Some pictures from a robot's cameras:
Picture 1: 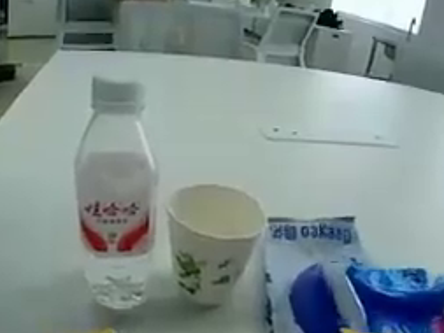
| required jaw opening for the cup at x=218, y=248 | 2.4in |
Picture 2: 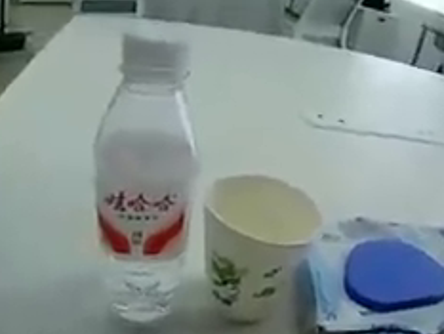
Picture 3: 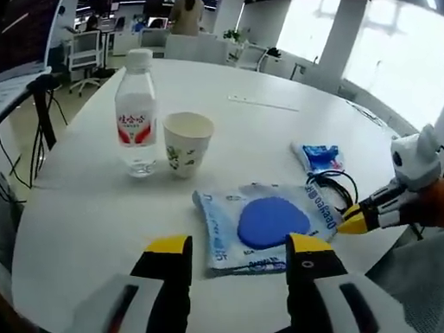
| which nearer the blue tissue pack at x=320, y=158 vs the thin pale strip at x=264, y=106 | The blue tissue pack |
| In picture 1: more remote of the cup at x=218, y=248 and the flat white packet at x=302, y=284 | The flat white packet |
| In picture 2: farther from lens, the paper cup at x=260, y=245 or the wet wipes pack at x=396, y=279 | The wet wipes pack |
